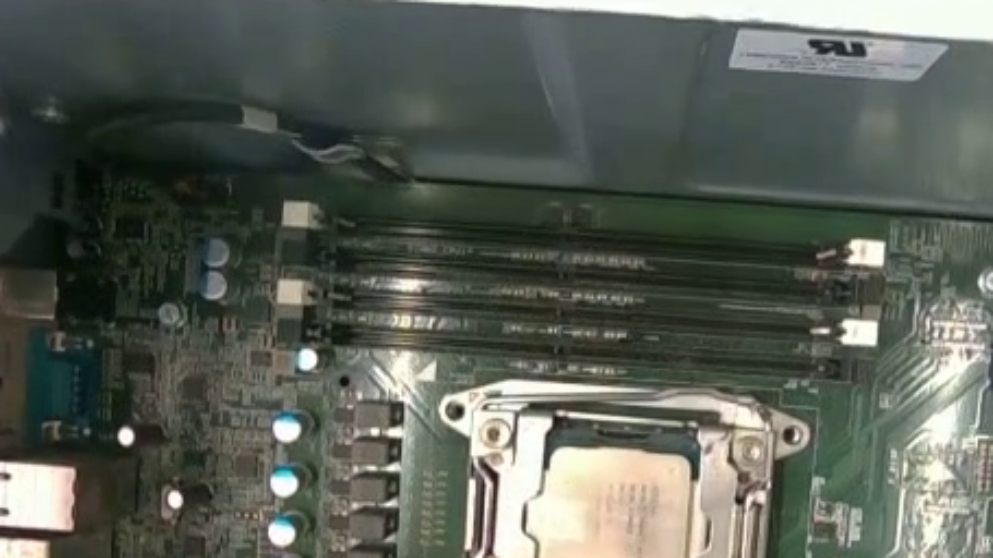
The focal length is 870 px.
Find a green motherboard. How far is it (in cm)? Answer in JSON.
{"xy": [952, 362], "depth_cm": 24.3}
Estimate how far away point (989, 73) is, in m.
0.131
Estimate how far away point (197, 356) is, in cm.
24.6
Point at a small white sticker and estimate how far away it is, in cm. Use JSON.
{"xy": [762, 49], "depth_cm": 12.9}
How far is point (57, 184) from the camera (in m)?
0.202
